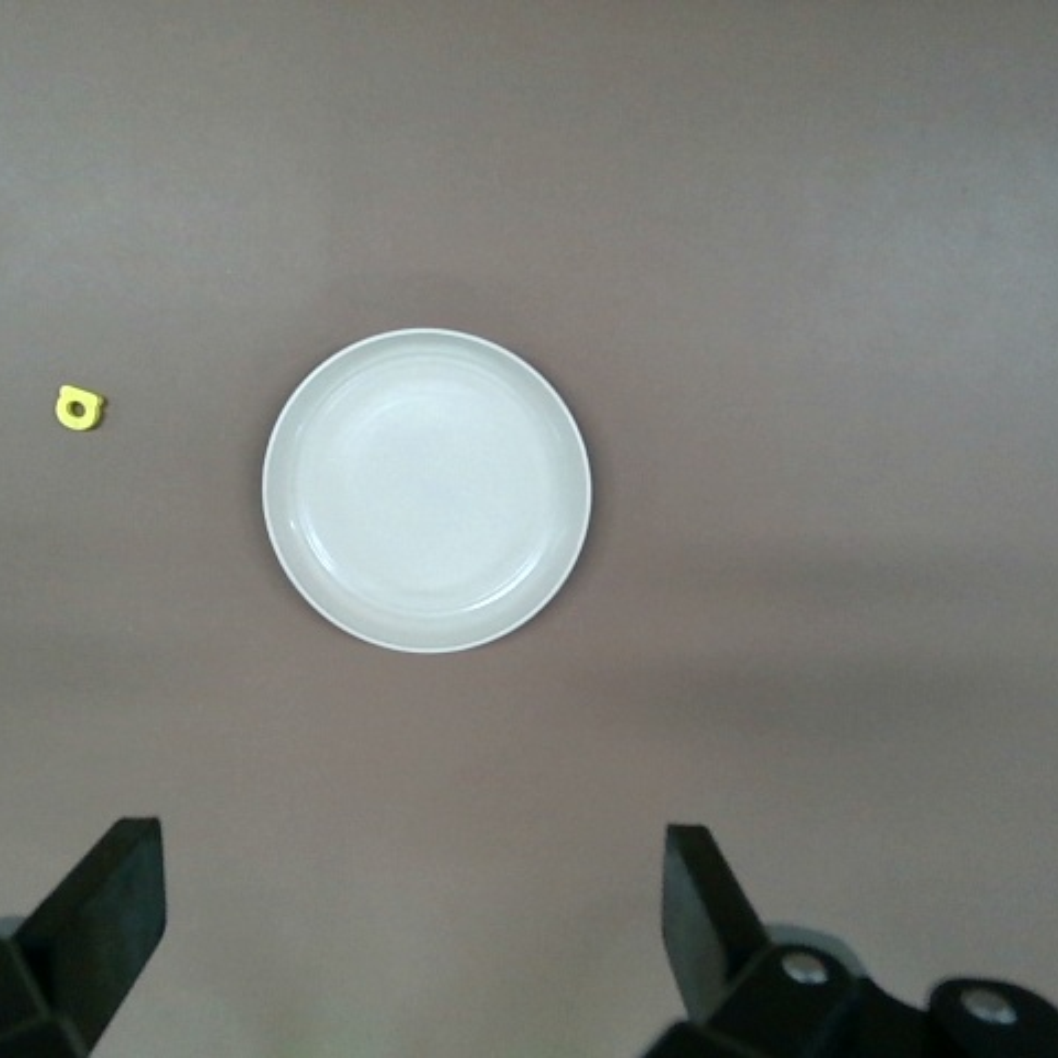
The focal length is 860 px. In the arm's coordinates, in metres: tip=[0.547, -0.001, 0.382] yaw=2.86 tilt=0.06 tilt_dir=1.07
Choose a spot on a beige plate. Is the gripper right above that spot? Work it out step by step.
Beige plate: at (426, 492)
Going straight down, the gripper lands at: (462, 519)
Gap right in the image ≈ -0.023 m
Gap up in the image ≈ 0.017 m
Image right, in the arm's axes = (cos(yaw), sin(yaw)) = (cos(2.86), sin(2.86)) = (-0.961, 0.278)
Image up, in the arm's axes = (-sin(yaw), cos(yaw)) = (-0.278, -0.961)
Move = gap right × image right + gap up × image up = -0.023 × (-0.961, 0.278) + 0.017 × (-0.278, -0.961) = (0.017, -0.023) m
Target = tip + move = (0.547, -0.001) + (0.017, -0.023) = (0.564, -0.024) m
Length of the move = √(0.017² + (-0.023)²) = 0.029 m
Lined up (within 0.02 m)? 0.029 ≥ 0.02, so no
